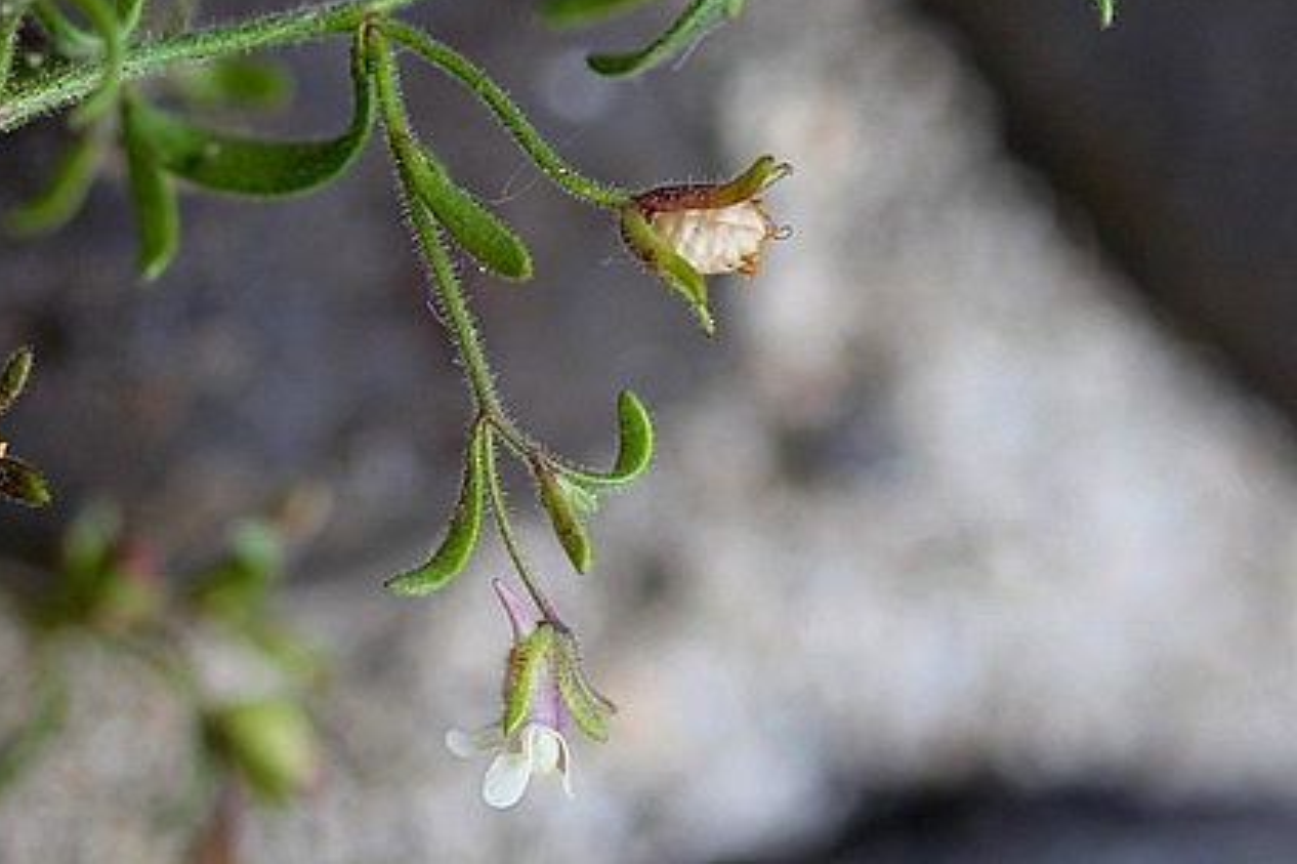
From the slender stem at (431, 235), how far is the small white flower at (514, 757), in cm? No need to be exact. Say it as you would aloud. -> two centimetres
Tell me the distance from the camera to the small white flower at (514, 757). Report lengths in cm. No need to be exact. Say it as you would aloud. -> eleven centimetres
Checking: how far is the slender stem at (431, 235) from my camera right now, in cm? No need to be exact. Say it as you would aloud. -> eleven centimetres
